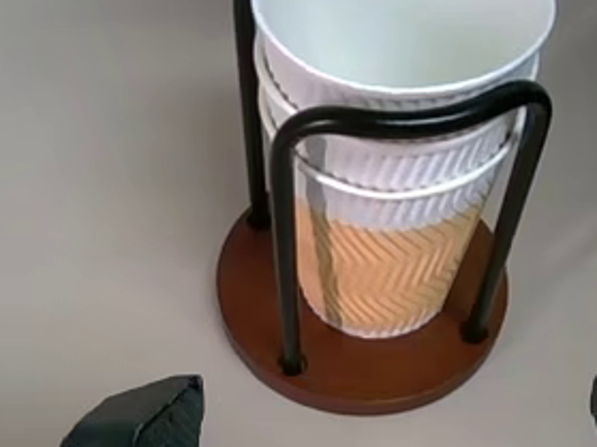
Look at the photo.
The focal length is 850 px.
greater camera distance (the surface at x=337, y=302, the surface at x=142, y=249)	The surface at x=142, y=249
sensor-to-surface at x=11, y=103 distance	14.4 inches
camera depth of the surface at x=86, y=176	13.3 inches
sensor-to-surface at x=287, y=93 distance	8.7 inches
true distance the surface at x=86, y=176 to the surface at x=369, y=251	5.8 inches
estimated 3D distance, the surface at x=287, y=93 to the surface at x=11, y=103	7.4 inches
the surface at x=337, y=302 / the surface at x=142, y=249 distance	3.4 inches
